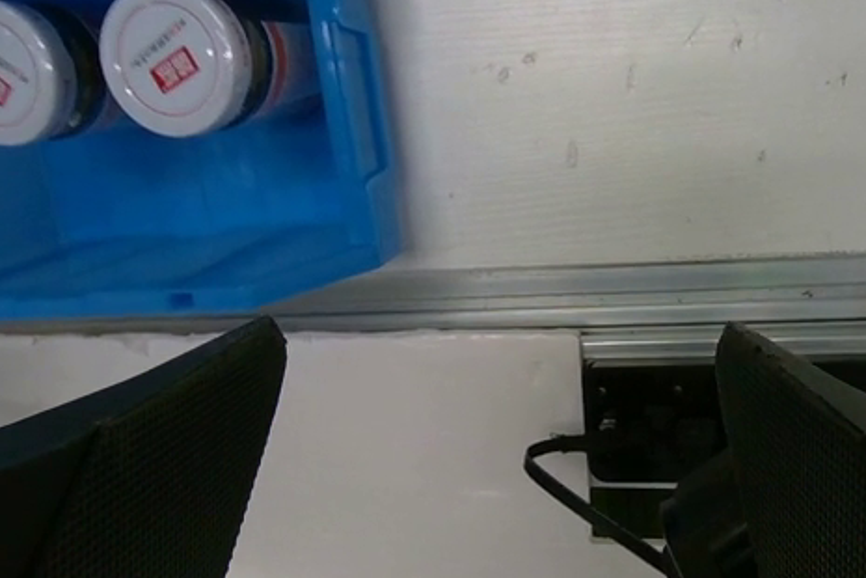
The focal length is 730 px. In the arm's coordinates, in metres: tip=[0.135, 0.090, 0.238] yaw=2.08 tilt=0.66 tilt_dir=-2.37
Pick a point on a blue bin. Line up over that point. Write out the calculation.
Blue bin: at (125, 219)
Where the gripper would land: (609, 177)
Offset right in the picture ≈ -0.283 m
Offset up in the picture ≈ -0.032 m
Picture right, in the arm's axes = (cos(yaw), sin(yaw)) = (cos(2.08), sin(2.08)) = (-0.487, 0.873)
Picture up, in the arm's axes = (-sin(yaw), cos(yaw)) = (-0.873, -0.487)
Move = offset right × picture right + offset up × picture up = -0.283 × (-0.487, 0.873) + (-0.032) × (-0.873, -0.487) = (0.166, -0.231) m
Target = tip + move = (0.135, 0.090) + (0.166, -0.231) = (0.301, -0.141) m
Length of the move = √(0.166² + (-0.231)²) = 0.284 m
Lined up already (within 0.02 m)? 0.284 ≥ 0.02, so no
